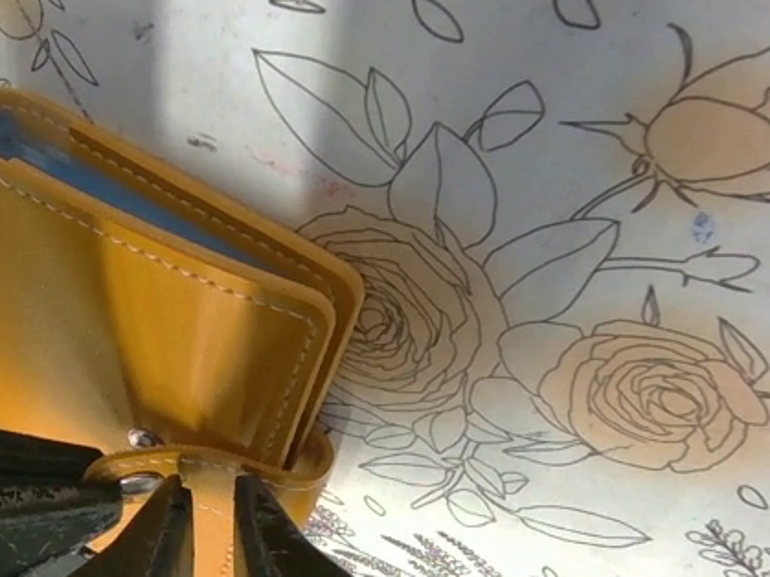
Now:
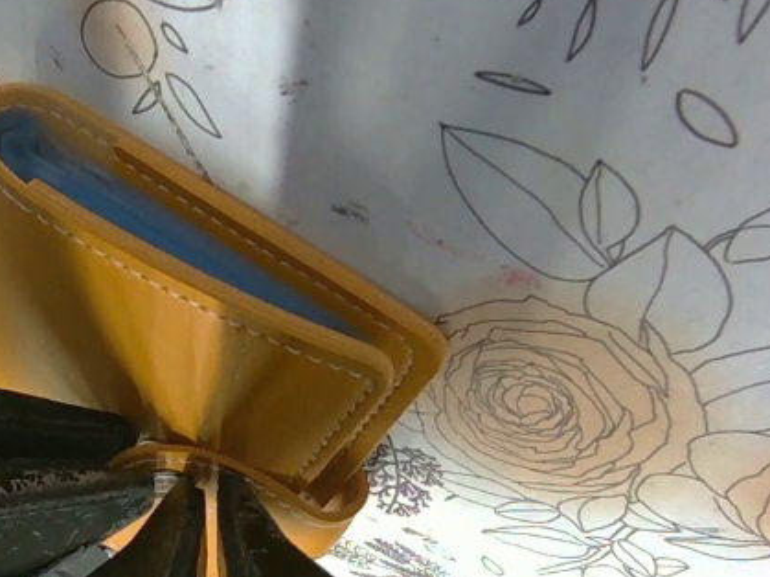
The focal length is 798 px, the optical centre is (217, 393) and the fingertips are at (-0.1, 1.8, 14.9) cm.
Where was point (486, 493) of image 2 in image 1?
[354, 422]
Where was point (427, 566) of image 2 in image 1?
[323, 515]
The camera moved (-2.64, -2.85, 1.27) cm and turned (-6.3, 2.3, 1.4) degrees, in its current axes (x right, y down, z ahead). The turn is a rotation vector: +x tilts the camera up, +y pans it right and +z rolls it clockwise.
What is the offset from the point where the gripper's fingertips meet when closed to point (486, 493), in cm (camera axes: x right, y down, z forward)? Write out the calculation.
In image 1: (354, 422)
Lens distortion: small
Without the rotation = (354, 422) rotated by (6.3, -2.3, -1.4) degrees = (321, 331)
Parallax in x = 321 − 486 = -165 px
Pixels from centre = 321 − 217 = 104 px
Depth = (focal length × move right − pixels from centre × move ahead) ÷ parallax = (798 × (-2.64) − 104 × 1.27) ÷ (-165) = (-2106.72 − 132.08) ÷ (-165) = -2238.8 ÷ (-165) = 13.6 cm
Right of the camera = (x − centre x) × depth ÷ focal length = (486 − 217) × 13.6 ÷ 798 = 4.6 cm
Down from the camera = (y − centre y) × depth ÷ focal length = (493 − 393) × 13.6 ÷ 798 = 1.7 cm
Offset = (right, down, depth) − fingertips = (4.6, 1.7, 13.6) − (-0.1, 1.8, 14.9) = (4.7, -0.1, -1.3) cm
Between the fingers? maybe
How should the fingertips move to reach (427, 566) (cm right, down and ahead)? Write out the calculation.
In image 1: (323, 515)
Lens distortion: small
Without the rotation = (323, 515) rotated by (6.3, -2.3, -1.4) degrees = (291, 424)
Parallax in y = 424 − 566 = -142 px
Pixels from centre = 424 − 393 = 31 px
Depth = (focal length × move down − pixels from centre × move ahead) ÷ parallax = (798 × (-2.85) − 31 × 1.27) ÷ (-142) = (-2274.3 − 39.37) ÷ (-142) = -2313.67 ÷ (-142) = 16.3 cm
Right of the camera = (x − centre x) × depth ÷ focal length = (427 − 217) × 16.3 ÷ 798 = 4.3 cm
Down from the camera = (y − centre y) × depth ÷ focal length = (566 − 393) × 16.3 ÷ 798 = 3.5 cm
Offset = (right, down, depth) − fingertips = (4.3, 3.5, 16.3) − (-0.1, 1.8, 14.9) = (4.4, 1.7, 1.4) cm
Between the fingers? no
